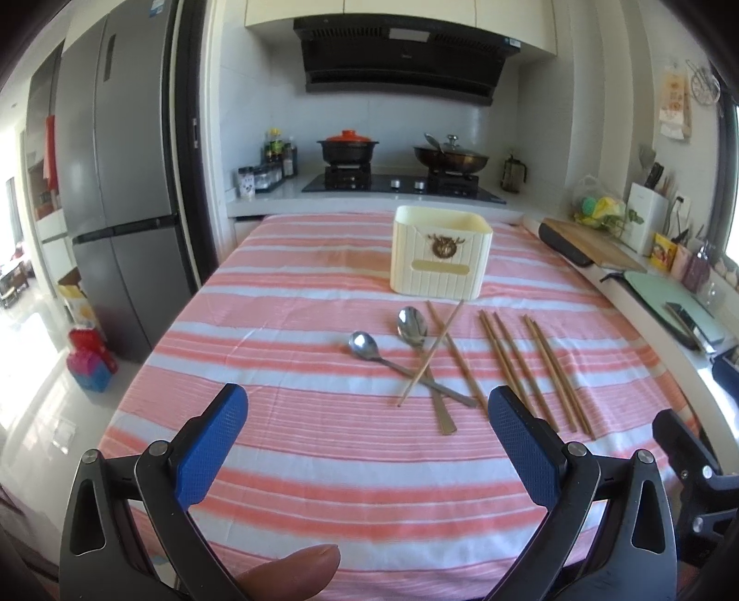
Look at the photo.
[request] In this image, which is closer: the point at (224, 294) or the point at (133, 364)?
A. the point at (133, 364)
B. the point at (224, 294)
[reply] B. the point at (224, 294)
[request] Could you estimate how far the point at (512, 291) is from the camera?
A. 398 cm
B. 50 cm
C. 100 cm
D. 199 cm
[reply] B. 50 cm
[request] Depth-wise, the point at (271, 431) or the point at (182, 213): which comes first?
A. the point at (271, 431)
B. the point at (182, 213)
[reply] A. the point at (271, 431)
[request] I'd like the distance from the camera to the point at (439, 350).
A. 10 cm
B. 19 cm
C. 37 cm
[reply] C. 37 cm
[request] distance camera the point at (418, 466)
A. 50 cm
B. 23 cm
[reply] B. 23 cm
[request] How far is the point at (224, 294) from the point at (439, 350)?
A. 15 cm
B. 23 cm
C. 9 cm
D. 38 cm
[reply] D. 38 cm
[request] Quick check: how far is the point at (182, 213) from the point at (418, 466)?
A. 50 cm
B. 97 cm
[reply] B. 97 cm
